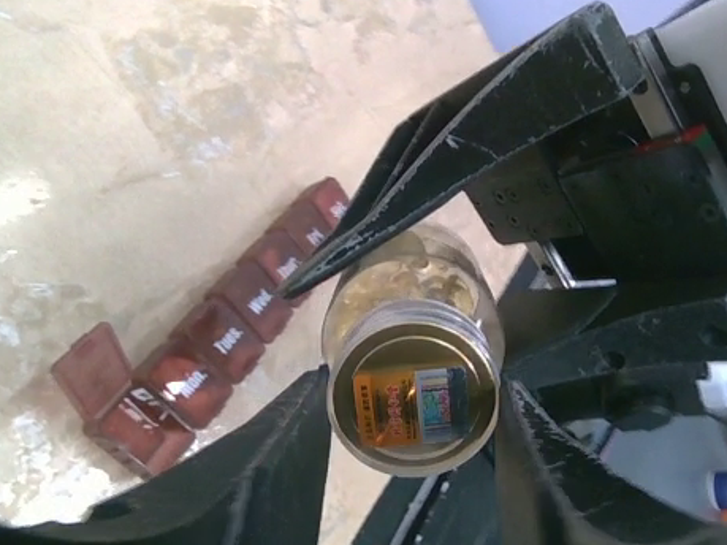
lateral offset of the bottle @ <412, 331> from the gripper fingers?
0.1 cm right.

